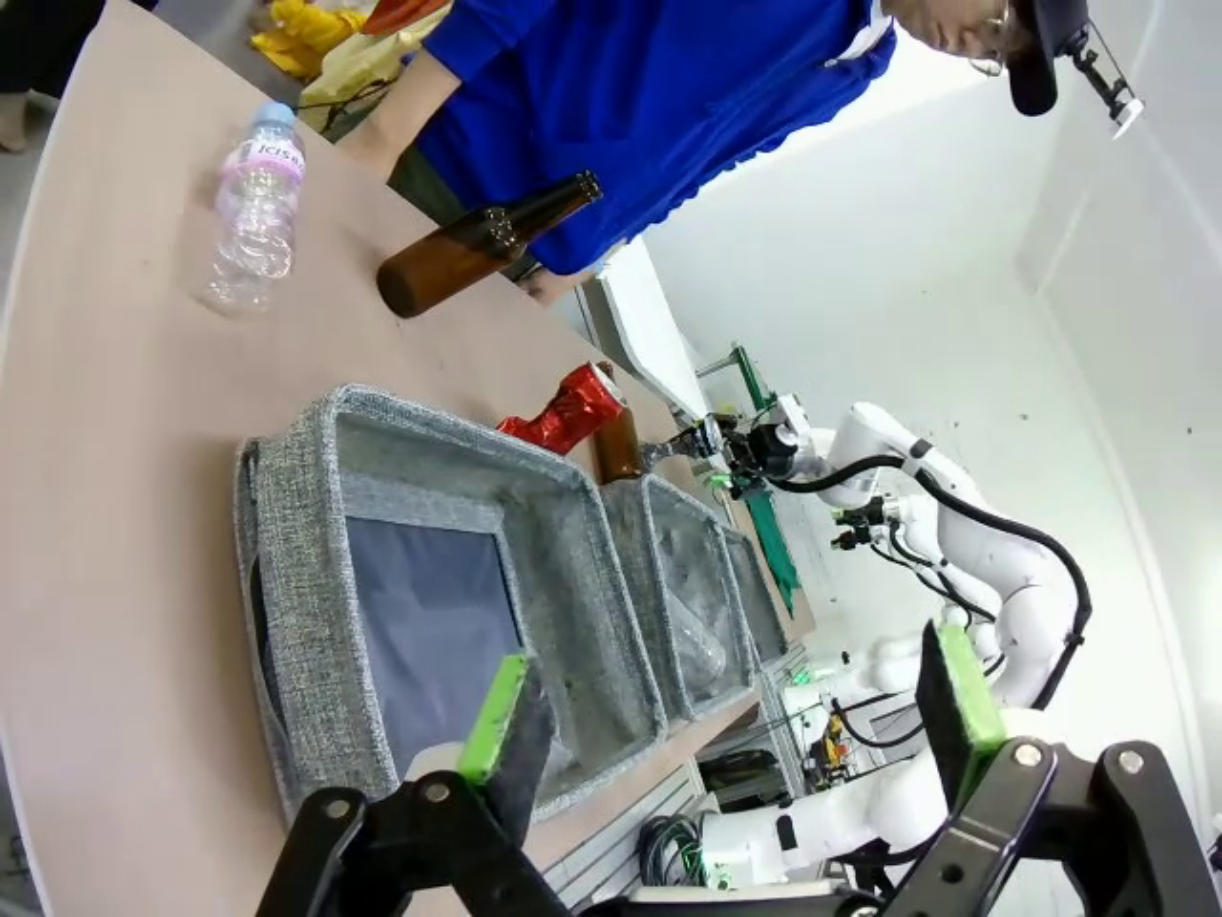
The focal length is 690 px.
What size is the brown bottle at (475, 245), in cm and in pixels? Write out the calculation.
Physical span ≈ 19.6 cm
Opposite edges: (382, 297), (597, 179)
Span in pixels = sqrt((597 - 382)^2 + (297 - 179)^2) = 245 px
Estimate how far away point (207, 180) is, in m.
0.364
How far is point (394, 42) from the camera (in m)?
1.681
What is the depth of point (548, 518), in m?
0.540
